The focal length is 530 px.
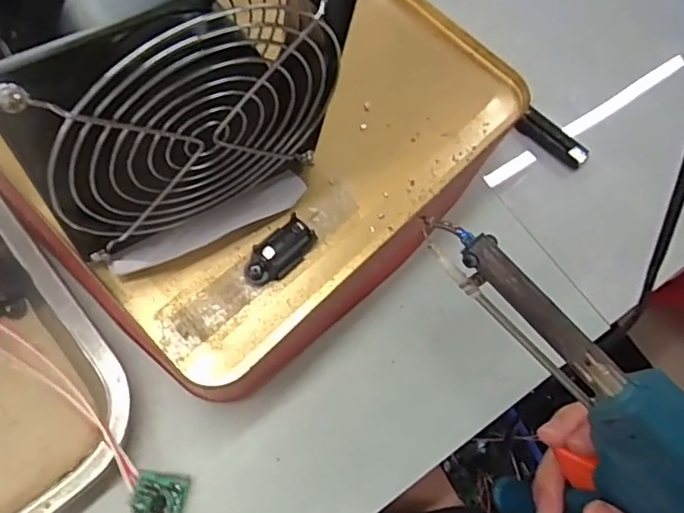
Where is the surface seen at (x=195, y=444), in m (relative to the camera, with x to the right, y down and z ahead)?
(-0.075, 0.096, 0.266)

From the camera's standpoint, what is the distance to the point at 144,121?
162 millimetres

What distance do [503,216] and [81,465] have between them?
0.914ft

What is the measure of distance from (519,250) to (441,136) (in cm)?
10.9

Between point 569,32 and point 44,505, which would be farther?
point 569,32

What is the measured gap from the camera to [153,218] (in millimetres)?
213

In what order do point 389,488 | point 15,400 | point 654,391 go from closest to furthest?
point 654,391 → point 15,400 → point 389,488

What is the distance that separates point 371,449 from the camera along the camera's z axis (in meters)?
0.29

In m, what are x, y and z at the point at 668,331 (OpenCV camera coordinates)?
(0.697, 0.162, 1.237)

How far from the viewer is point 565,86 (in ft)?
1.28

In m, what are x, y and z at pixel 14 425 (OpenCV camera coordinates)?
(-0.161, 0.083, 0.248)

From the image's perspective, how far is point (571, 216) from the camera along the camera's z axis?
0.36m

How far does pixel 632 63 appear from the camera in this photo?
0.40 meters

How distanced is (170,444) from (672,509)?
0.22 m

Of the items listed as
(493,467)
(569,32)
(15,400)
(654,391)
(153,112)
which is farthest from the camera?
(569,32)

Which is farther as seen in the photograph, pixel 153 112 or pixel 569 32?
pixel 569 32

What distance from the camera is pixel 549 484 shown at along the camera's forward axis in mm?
279

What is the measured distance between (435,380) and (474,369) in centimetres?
2.2

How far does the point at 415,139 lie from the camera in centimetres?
28.1

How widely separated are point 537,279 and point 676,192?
117 millimetres

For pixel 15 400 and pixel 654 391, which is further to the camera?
pixel 15 400

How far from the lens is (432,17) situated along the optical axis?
0.31 metres
